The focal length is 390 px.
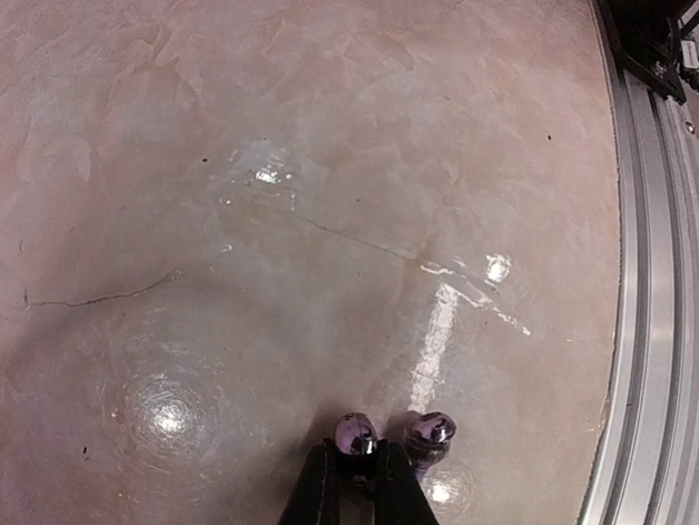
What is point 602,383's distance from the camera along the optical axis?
120 mm

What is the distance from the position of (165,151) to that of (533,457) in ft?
0.520

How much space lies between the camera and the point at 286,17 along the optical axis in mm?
151

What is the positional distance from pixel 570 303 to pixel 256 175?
0.119 metres

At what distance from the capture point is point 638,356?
0.127 metres

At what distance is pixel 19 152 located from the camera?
0.356 ft

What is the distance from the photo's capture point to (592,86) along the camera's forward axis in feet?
0.590

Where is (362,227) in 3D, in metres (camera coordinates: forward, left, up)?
(0.123, -0.004, 0.011)

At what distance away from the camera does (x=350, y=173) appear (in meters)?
0.128

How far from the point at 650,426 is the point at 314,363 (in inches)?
5.45

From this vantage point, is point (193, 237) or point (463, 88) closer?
point (193, 237)

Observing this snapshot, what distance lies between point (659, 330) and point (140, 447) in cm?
19.9

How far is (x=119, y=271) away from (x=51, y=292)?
0.99 inches

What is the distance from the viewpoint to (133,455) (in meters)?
0.088

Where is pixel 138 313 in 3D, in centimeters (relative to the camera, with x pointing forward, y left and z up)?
(10.1, 6.0, -1.5)

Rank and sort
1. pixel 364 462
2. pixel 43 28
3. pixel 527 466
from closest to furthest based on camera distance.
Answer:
1. pixel 364 462
2. pixel 527 466
3. pixel 43 28

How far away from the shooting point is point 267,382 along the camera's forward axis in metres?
0.102

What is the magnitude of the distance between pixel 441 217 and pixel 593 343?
0.246 feet

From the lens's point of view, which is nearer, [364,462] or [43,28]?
[364,462]

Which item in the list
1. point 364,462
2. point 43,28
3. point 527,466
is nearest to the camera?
point 364,462

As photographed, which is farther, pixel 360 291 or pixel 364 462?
pixel 360 291

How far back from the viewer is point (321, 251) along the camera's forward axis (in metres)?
0.117

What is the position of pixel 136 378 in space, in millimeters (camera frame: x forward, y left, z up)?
(95, 59, -32)
